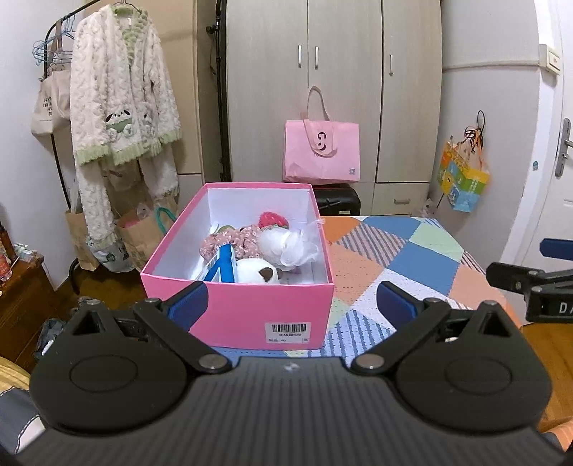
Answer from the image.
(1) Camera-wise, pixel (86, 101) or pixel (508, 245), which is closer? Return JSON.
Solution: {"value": "pixel (86, 101)"}
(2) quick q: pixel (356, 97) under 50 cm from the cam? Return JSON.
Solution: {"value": false}
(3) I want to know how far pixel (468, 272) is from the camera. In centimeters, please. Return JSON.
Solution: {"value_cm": 41.9}
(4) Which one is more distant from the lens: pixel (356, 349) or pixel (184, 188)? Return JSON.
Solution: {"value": "pixel (184, 188)"}
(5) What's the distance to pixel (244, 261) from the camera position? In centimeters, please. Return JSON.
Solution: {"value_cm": 33.6}
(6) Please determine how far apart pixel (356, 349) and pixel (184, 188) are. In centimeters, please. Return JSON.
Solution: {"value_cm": 126.4}
